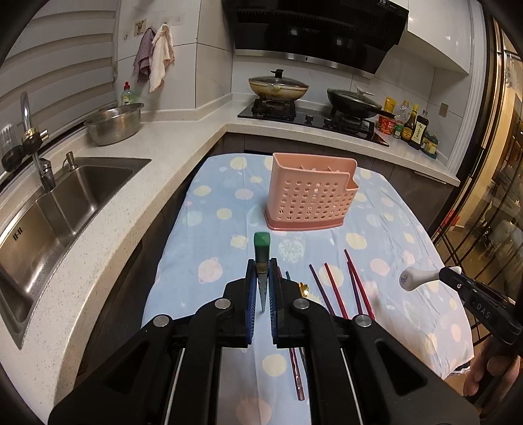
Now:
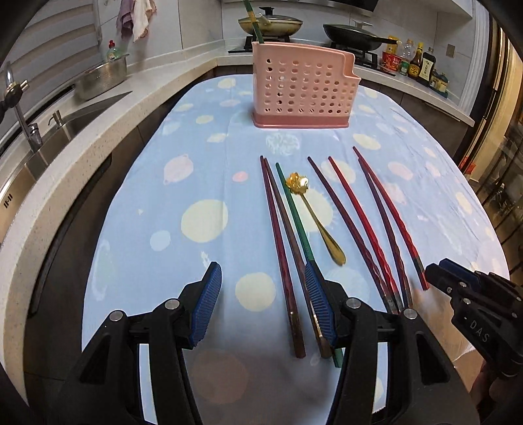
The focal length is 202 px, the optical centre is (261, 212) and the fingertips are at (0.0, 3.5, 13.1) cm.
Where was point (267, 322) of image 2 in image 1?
[281, 383]
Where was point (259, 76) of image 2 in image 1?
[277, 191]
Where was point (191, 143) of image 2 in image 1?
[218, 245]
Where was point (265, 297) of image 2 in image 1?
[280, 368]
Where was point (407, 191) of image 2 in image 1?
[382, 285]
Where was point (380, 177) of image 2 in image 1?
[362, 277]
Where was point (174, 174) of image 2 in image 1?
[207, 275]
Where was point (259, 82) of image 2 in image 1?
[276, 196]
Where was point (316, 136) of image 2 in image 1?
[316, 241]
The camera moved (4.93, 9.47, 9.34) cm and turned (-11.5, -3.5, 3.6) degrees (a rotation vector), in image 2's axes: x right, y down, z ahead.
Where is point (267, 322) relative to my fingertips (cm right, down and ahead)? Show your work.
Match in image 1: (281, 383)
Lens distortion: too large to triangulate
Estimated depth: about 14.4 cm
Right of the camera: about 0.5 cm
Down from the camera: about 8.8 cm
From the fingertips = (right, down, depth) - fingertips = (0.5, 8.8, 14.4) - (0.0, 3.5, 13.1) = (0.5, 5.3, 1.3) cm
Would closing now pinch that exact spot? no
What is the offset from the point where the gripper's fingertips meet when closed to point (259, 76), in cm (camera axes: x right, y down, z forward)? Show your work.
Match in image 1: (277, 191)
Lens distortion: too large to triangulate
Estimated depth: about 25.3 cm
Right of the camera: about -0.4 cm
Down from the camera: about -20.5 cm
From the fingertips = (right, down, depth) - fingertips = (-0.4, -20.5, 25.3) - (0.0, 3.5, 13.1) = (-0.4, -24.0, 12.2) cm
Would closing now pinch that exact spot? no
